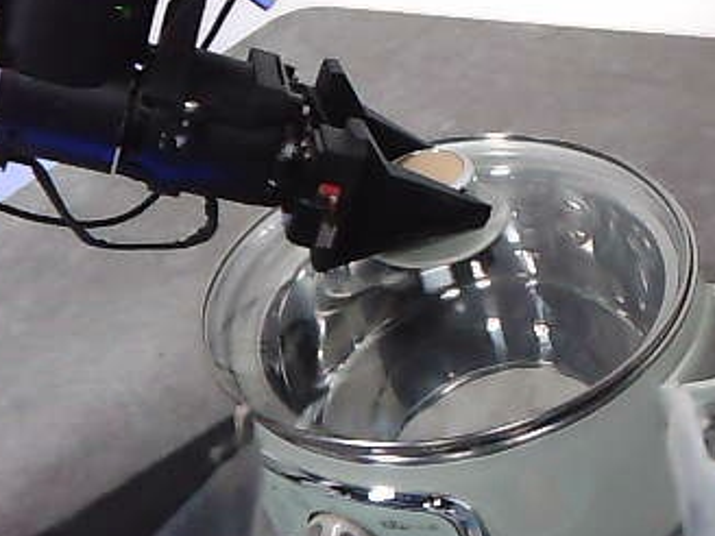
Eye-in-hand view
[INFO] straight-line distance the steamer seen at column 500, row 489 to the spot at pixel column 299, row 238: 13.2cm
[INFO] 3D distance between the spot at pixel column 611, row 290 and the spot at pixel column 526, row 149: 8.8cm
[INFO] the spot at pixel column 400, row 227 → the spot at pixel column 334, row 330 length: 12.0cm
[INFO] farther item, the steamer seen at column 500, row 489 vs the spot at pixel column 526, row 149: the spot at pixel column 526, row 149
[INFO] more distant: the spot at pixel column 369, row 166 or the spot at pixel column 88, row 439: the spot at pixel column 88, row 439
[INFO] measured depth of the spot at pixel column 334, row 330: 52.9cm
[INFO] Euclidean the spot at pixel column 88, row 439–the spot at pixel column 369, row 166: 35.1cm
[INFO] viewer distance to the spot at pixel column 299, row 238: 41.6cm
